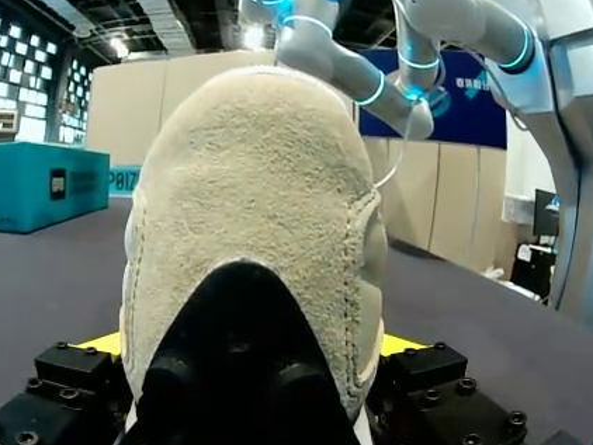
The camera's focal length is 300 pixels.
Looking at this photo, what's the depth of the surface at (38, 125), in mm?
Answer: 4468mm.
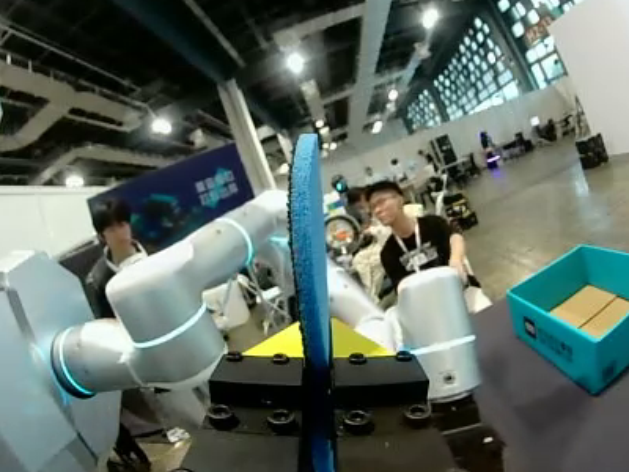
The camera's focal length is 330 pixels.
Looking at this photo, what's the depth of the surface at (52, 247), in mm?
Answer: 2488mm.
